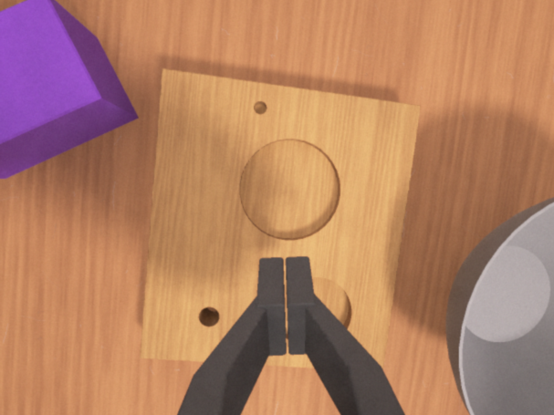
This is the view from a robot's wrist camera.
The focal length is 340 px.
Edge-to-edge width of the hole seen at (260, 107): 6 millimetres
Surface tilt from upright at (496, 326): 90 deg
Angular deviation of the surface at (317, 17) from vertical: 90 deg
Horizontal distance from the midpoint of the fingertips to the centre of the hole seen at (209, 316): 46 millimetres
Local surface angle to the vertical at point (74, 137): 0 deg
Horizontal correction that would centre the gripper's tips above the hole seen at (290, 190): 37 millimetres
